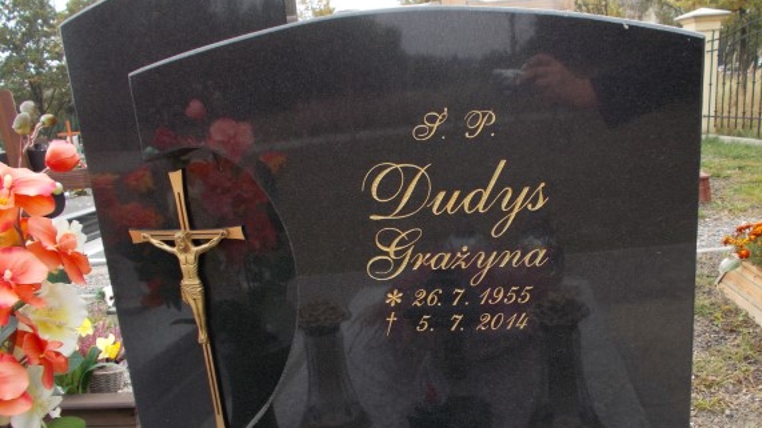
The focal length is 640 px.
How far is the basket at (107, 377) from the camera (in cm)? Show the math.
Edge pixels: (89, 378), (126, 378)
Real size ~ 14.0 cm
Size in the image = 126 - 89 = 37 px
Distance from the camera = focal length * real size / size in the image = 640 * 14.0 / 37 = 242.2 cm
